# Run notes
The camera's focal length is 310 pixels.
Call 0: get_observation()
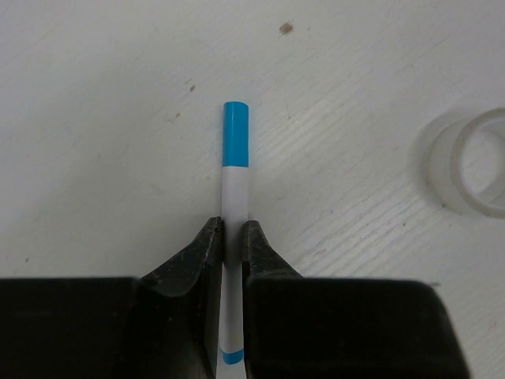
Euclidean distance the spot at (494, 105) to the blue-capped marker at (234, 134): 5.1 inches
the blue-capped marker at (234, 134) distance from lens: 5.7 inches
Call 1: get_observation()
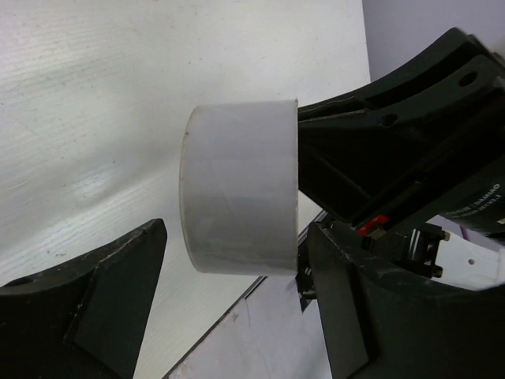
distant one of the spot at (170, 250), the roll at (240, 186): the spot at (170, 250)
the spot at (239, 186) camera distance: 4.7 inches
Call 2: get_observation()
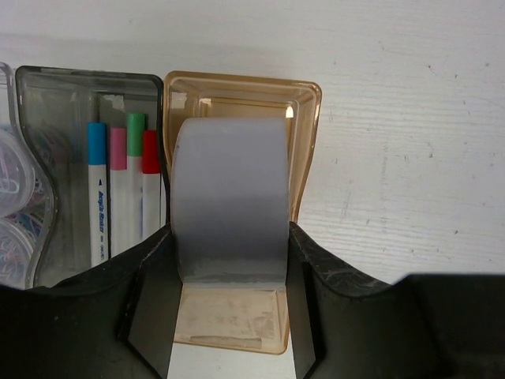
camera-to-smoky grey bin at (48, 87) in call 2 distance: 7.0 inches
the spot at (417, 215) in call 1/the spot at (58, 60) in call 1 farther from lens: the spot at (58, 60) in call 1
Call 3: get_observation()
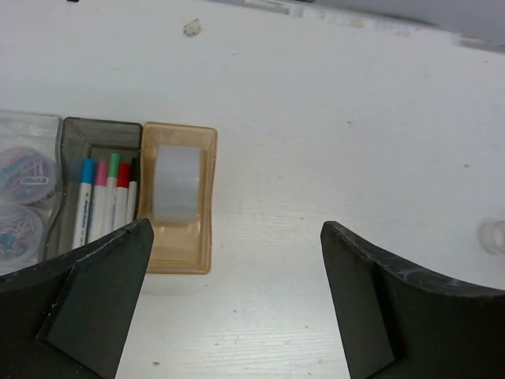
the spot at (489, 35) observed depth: 21.9 inches
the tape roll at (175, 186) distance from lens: 12.0 inches
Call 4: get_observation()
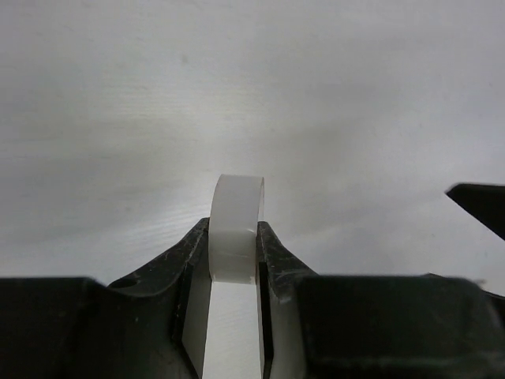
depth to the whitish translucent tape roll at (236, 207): 5.5 inches
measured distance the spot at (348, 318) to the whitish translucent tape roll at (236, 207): 4.3 inches
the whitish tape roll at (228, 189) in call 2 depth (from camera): 4.8 inches
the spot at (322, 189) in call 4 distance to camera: 11.5 inches
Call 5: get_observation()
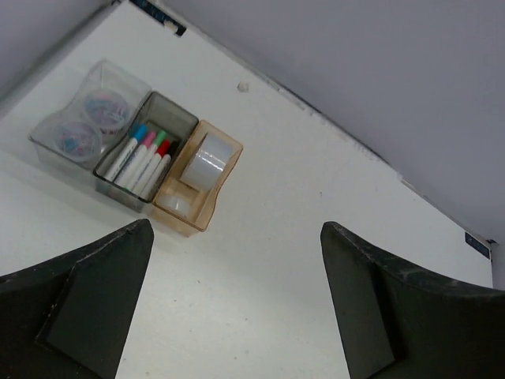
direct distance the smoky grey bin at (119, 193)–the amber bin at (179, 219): 3.4 inches
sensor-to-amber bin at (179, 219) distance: 16.4 inches
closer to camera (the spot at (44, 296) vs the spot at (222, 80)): the spot at (44, 296)
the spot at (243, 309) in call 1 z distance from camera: 14.1 inches
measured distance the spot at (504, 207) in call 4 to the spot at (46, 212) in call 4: 11.8 inches
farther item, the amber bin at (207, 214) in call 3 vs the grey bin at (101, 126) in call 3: the amber bin
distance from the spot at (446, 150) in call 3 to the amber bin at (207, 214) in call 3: 15.4 inches
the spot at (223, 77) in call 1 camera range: 11.9 inches
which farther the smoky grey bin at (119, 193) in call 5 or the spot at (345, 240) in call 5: the smoky grey bin at (119, 193) in call 5
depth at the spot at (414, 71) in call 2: 8.2 inches
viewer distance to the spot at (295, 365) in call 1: 18.0 inches
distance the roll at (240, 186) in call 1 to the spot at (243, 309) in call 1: 10.8 inches
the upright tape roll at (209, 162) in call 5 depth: 17.1 inches
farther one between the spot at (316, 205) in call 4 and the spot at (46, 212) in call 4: the spot at (316, 205) in call 4
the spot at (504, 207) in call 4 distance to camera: 7.7 inches
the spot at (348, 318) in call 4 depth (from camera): 1.2 inches
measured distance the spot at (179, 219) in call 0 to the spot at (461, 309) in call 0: 5.8 inches
